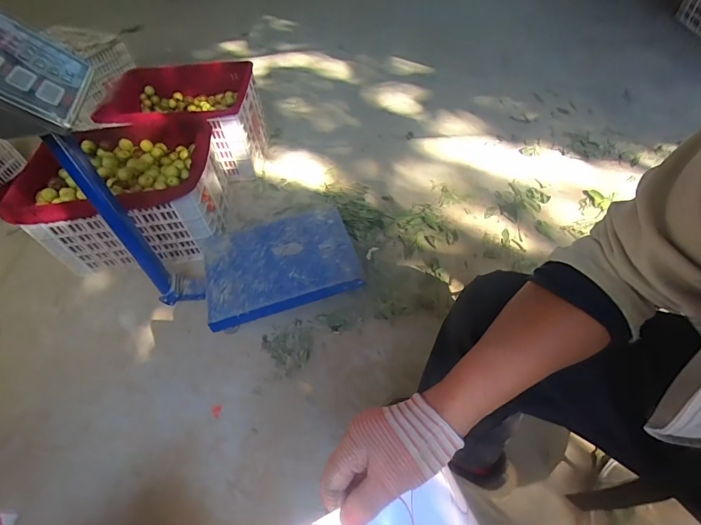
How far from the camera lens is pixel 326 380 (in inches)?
34.70

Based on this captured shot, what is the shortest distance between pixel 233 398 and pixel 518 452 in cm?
63.3

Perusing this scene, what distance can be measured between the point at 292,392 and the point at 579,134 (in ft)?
4.547

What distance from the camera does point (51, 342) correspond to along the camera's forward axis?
1.012 m

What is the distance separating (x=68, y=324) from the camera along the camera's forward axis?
1043 mm

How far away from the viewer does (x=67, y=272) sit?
45.20 inches

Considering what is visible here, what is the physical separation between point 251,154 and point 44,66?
2.491ft

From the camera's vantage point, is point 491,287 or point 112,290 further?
point 112,290

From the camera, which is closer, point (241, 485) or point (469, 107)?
point (241, 485)

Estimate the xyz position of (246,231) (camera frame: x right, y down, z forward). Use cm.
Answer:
(-29.2, -8.8, 107.9)

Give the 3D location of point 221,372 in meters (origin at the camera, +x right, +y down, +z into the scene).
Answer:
(-0.310, 0.265, 0.929)

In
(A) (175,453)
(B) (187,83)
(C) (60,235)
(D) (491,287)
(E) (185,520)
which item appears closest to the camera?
(D) (491,287)

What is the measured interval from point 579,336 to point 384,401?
0.580 m

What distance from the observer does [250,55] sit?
2.473m

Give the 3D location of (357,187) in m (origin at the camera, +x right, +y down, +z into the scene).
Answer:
(0.029, -0.266, 1.347)

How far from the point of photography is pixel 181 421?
86.0cm

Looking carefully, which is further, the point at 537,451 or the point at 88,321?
the point at 88,321

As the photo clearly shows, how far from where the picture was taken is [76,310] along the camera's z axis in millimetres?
1072

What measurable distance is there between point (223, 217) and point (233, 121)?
12.16 inches

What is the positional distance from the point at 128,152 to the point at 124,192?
0.224 metres

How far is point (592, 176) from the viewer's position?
4.069 ft

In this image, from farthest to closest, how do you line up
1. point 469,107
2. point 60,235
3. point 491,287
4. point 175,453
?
point 469,107, point 60,235, point 175,453, point 491,287

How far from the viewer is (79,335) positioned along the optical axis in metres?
1.022
